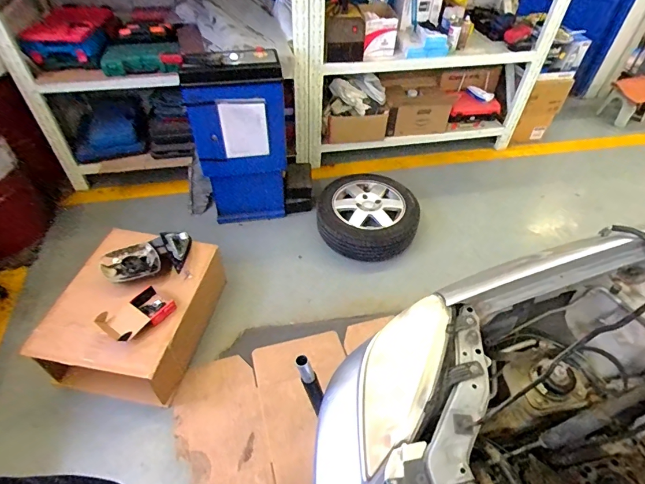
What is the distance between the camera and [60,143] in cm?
232.4

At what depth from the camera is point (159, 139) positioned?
7.307ft

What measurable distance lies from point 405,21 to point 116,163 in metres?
1.95

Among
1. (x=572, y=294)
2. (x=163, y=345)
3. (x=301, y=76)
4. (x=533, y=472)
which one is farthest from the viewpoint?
(x=301, y=76)

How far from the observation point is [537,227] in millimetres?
2564

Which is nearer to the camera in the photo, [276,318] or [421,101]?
[276,318]

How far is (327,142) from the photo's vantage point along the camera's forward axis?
2557 mm

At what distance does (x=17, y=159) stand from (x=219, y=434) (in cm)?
138.0

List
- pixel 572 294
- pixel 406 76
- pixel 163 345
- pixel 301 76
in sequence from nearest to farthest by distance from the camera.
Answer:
pixel 572 294
pixel 163 345
pixel 301 76
pixel 406 76

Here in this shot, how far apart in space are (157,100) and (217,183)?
51.7 centimetres

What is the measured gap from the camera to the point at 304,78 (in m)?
2.30

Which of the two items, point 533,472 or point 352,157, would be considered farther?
point 352,157

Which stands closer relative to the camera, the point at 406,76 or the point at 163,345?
the point at 163,345

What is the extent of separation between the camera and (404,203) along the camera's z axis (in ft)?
7.07

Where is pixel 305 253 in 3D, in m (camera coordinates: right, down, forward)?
(-0.096, 0.066, 2.173)

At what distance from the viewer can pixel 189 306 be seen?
1.63 meters

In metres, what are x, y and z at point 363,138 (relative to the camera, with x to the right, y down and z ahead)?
(0.275, -0.690, 2.622)

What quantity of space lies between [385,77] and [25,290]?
257.0 cm

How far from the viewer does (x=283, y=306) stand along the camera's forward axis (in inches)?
78.23

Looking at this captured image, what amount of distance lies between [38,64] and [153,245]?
3.336 feet

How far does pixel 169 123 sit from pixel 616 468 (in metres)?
2.27

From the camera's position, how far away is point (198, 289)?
1707 mm

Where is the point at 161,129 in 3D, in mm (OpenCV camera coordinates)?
(-893, -625, 2179)
